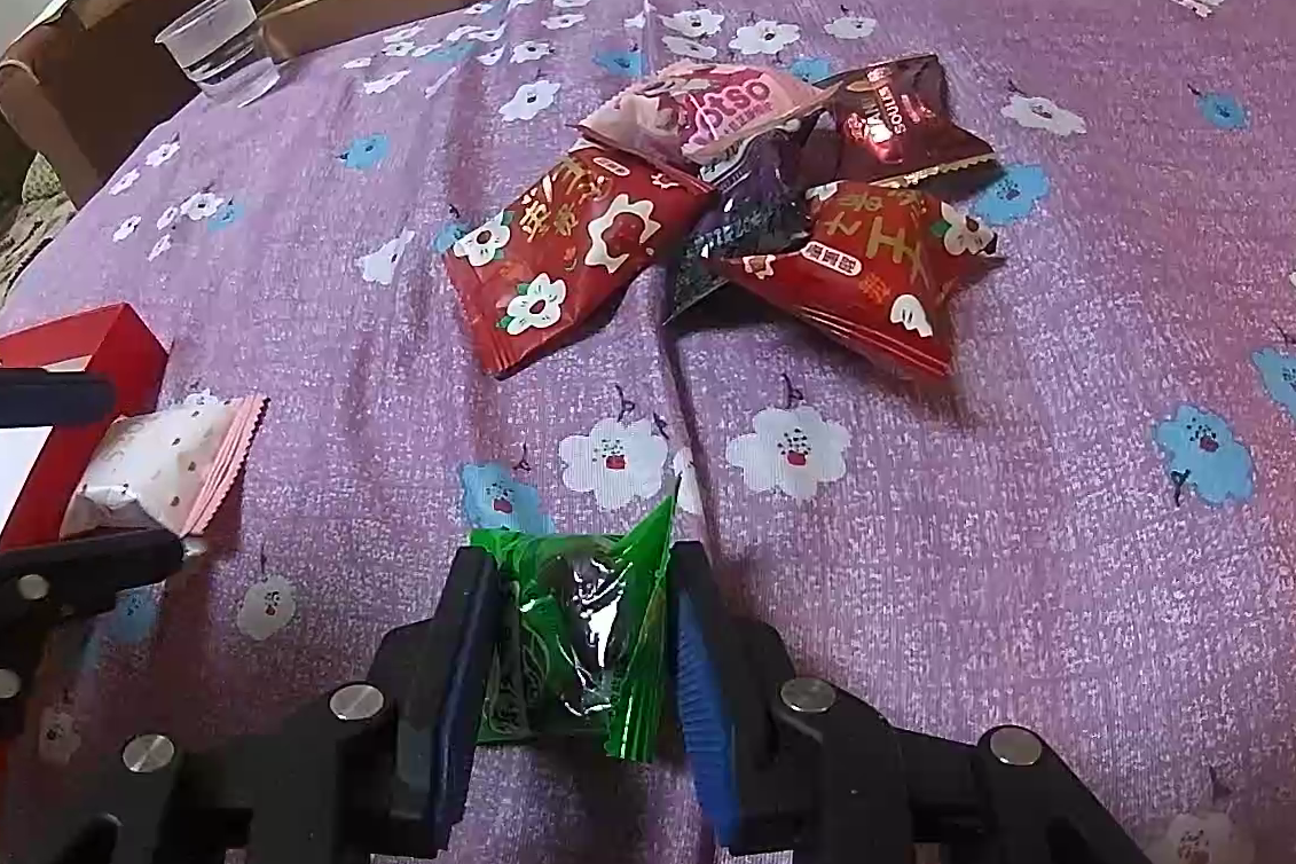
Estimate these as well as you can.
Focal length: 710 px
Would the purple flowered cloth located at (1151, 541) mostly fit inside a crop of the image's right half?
Yes
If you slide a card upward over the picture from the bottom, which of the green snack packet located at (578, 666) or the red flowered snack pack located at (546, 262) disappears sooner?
The green snack packet
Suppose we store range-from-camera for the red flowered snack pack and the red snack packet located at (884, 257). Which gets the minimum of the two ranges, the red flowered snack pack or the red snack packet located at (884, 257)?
The red snack packet
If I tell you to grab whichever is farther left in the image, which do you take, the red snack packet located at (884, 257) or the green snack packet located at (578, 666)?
The green snack packet
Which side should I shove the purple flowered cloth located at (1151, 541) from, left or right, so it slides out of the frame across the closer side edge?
Left
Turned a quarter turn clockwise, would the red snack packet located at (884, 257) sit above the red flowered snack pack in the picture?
No
